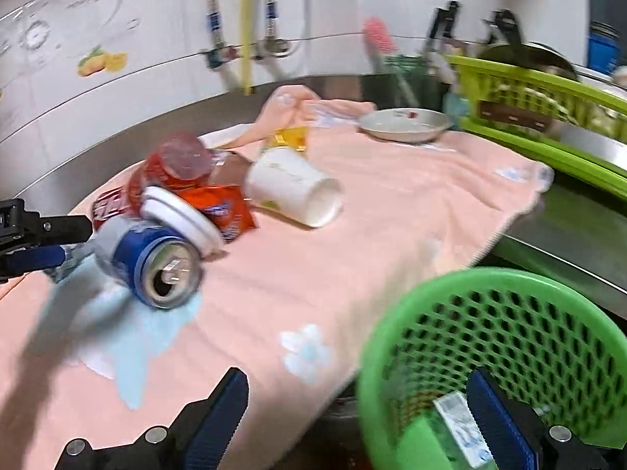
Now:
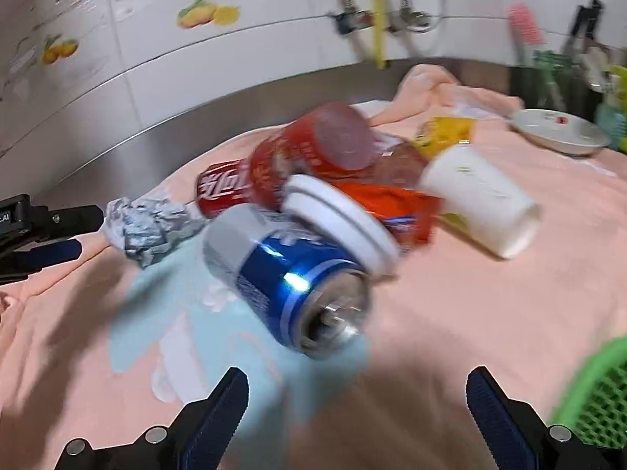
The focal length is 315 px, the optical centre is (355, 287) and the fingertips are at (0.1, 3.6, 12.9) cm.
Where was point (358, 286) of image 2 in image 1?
[184, 254]
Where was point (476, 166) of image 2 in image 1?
[286, 160]
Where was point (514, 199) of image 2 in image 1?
[310, 179]
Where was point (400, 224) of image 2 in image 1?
[216, 210]
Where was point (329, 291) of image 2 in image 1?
[161, 257]
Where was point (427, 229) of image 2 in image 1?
[247, 215]
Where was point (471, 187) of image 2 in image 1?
[278, 177]
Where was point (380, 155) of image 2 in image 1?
[214, 166]
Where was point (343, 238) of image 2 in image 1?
[178, 226]
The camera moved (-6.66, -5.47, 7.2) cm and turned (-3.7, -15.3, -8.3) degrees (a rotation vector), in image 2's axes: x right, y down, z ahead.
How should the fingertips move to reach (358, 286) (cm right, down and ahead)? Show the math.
In image 1: (184, 254)
Lens distortion: too large to triangulate
Depth by eye ≈ 16.9 cm
Right of the camera = (x − centre x) × depth ÷ focal length = (358 − 355) × 16.9 ÷ 315 = 0.2 cm
Down from the camera = (y − centre y) × depth ÷ focal length = (286 − 287) × 16.9 ÷ 315 = -0.1 cm
Offset = (right, down, depth) − fingertips = (0.2, -0.1, 16.9) − (0.1, 3.6, 12.9) = (0.1, -3.7, 4.0) cm
Would closing now pinch that exact spot? no
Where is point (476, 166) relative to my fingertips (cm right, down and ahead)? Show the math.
In image 1: (286, 160)
Lens distortion: too large to triangulate
Depth by eye ≈ 22.0 cm
Right of the camera ≈ 9.5 cm
Down from the camera ≈ -9.5 cm
Offset = (right, down, depth) − fingertips = (9.5, -9.5, 22.0) − (0.1, 3.6, 12.9) = (9.4, -13.1, 9.1) cm
Would closing now pinch that exact spot? no
